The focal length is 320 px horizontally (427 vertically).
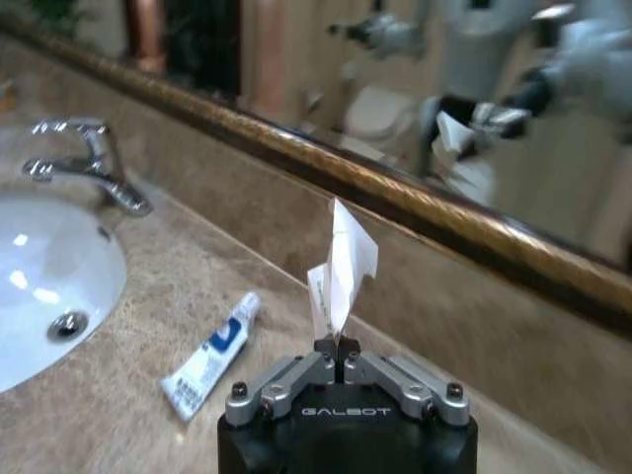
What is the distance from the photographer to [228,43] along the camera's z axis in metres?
1.496

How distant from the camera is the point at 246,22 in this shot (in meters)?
1.544

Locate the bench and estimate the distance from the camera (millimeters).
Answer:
(118, 396), 352 millimeters

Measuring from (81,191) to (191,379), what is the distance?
1.517ft

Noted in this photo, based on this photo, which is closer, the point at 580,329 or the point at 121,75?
the point at 580,329

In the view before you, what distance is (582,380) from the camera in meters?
0.318

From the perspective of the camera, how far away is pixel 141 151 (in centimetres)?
66.3

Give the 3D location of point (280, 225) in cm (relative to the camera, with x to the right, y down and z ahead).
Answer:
(-6.1, -2.1, 51.0)

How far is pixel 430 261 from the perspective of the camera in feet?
1.252

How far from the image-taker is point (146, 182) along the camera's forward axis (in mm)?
682

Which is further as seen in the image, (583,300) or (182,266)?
(182,266)

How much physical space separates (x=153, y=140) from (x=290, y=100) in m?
1.398

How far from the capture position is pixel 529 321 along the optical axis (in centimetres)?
33.2

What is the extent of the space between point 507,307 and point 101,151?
25.76 inches

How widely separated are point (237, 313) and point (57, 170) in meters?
0.367

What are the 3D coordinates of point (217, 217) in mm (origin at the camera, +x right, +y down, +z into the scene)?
(-186, -35, 589)

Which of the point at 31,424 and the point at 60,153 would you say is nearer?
the point at 31,424

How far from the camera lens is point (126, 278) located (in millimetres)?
482
